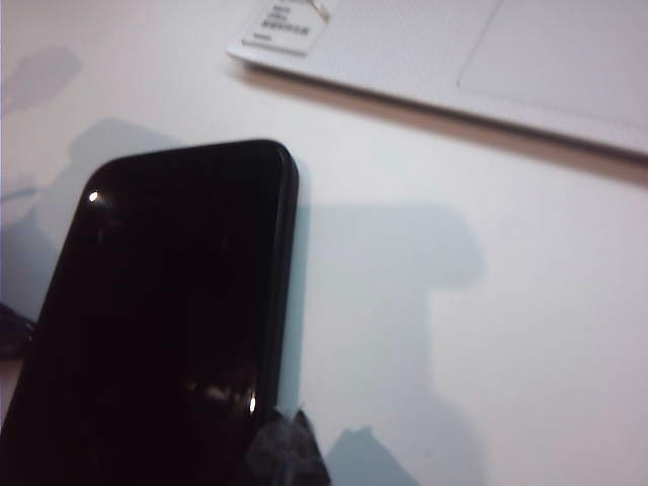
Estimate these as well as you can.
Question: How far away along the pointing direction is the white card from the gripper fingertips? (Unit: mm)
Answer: 132 millimeters

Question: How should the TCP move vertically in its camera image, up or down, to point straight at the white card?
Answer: Up

